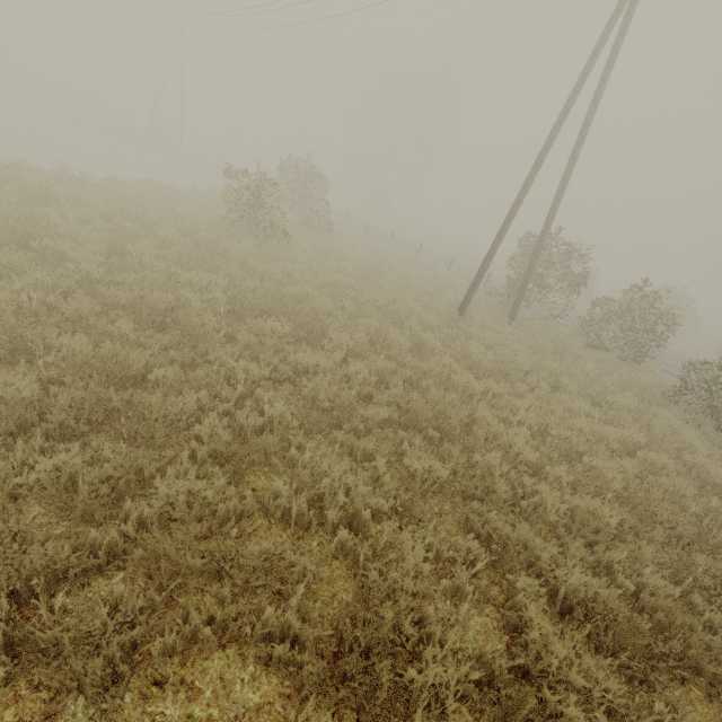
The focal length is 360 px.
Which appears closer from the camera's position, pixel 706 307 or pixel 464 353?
pixel 464 353

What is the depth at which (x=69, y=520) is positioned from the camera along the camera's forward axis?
3.14 meters

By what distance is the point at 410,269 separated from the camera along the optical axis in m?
16.1

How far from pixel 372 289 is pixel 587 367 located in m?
7.00

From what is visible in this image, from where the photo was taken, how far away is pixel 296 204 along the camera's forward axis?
18.8 meters

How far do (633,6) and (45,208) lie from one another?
52.2ft

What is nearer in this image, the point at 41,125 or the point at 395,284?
the point at 395,284

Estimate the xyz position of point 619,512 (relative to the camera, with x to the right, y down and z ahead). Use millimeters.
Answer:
(3432, 2011, 4785)

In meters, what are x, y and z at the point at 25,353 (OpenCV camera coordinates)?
(-4.47, -0.10, 4.81)

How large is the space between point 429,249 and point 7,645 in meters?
28.3

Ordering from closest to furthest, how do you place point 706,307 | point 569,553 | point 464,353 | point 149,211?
point 569,553, point 464,353, point 149,211, point 706,307

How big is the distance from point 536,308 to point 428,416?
620 inches

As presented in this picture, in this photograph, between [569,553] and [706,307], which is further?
[706,307]

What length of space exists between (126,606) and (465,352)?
25.0 ft

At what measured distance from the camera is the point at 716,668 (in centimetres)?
340

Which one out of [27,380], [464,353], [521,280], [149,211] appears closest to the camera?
[27,380]

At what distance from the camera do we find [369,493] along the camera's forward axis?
402 centimetres

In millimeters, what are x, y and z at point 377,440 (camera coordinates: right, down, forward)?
(246, 1197, 5434)

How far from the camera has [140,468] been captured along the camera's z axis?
3688 millimetres

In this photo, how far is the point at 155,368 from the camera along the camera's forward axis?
472cm

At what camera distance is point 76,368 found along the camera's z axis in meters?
4.57
